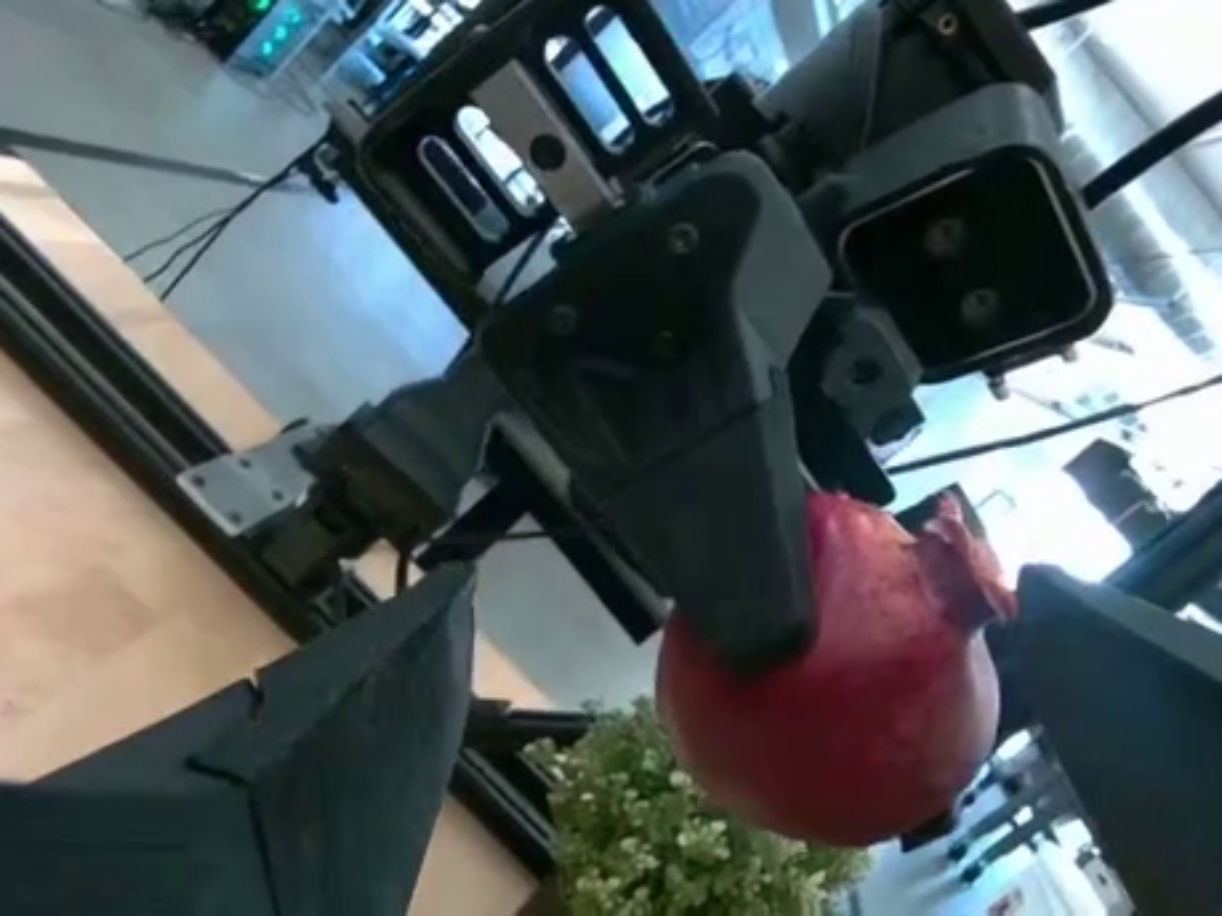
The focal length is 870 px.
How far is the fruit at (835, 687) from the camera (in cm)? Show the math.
True span ≈ 4.7 cm
Opposite edges: (832, 842), (840, 491)
Apparent span = √((840 - 832)² + (842 - 491)²) = 351 px
Distance = focal length × true span / apparent span = 870 × 4.7 / 351 = 11.6 cm
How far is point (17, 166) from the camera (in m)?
0.65
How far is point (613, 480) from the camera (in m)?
0.14
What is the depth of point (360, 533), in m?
0.55
